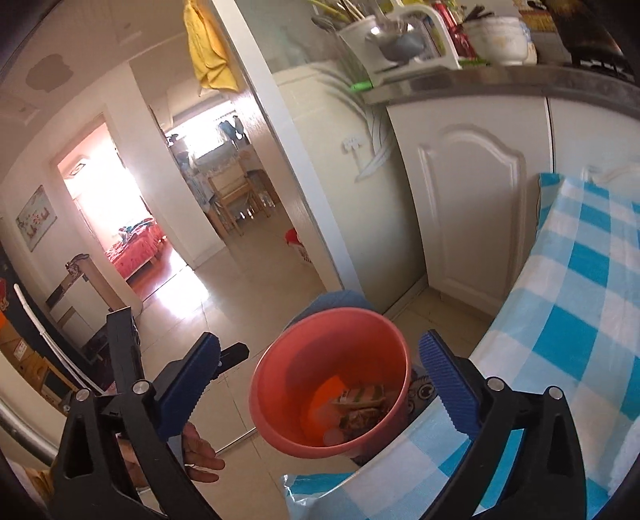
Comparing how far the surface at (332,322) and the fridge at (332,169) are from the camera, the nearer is the surface at (332,322).
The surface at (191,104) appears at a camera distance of 3.308m.
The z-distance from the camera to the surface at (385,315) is 0.889m.
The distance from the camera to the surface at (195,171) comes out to 2.119m.
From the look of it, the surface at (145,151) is 1.643m from the camera.
